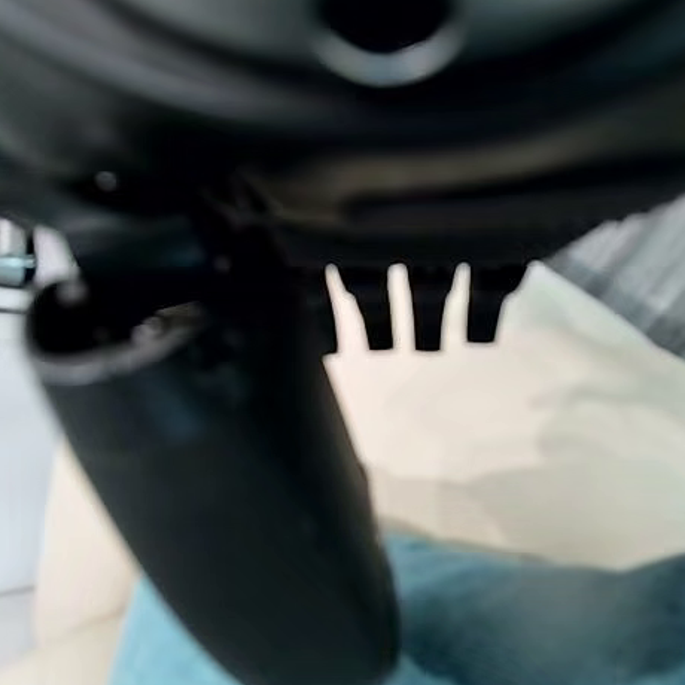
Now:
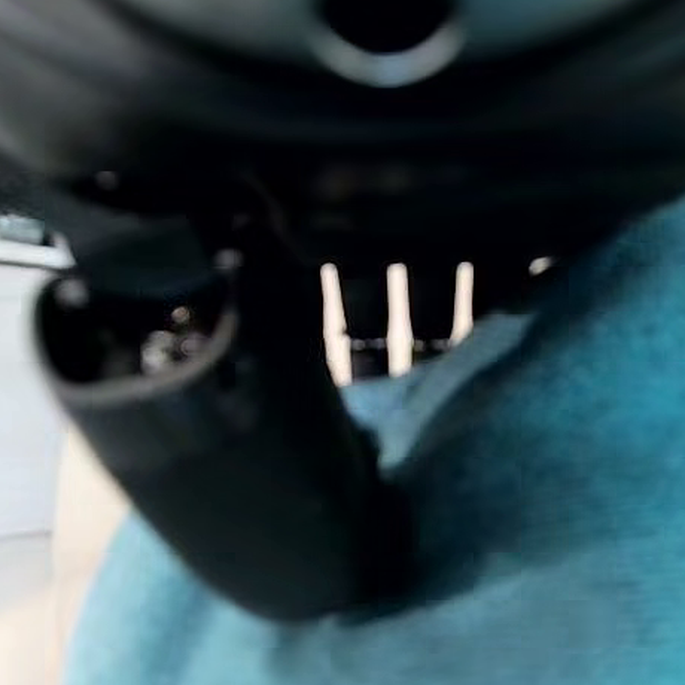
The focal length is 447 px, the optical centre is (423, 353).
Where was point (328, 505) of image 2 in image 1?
on the gripper
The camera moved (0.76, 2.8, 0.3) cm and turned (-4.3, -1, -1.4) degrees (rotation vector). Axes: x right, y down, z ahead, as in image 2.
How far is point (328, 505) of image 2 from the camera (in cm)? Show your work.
In image 1: it moves with the camera, so can't triangulate
Estimated depth ≈ 7.9 cm
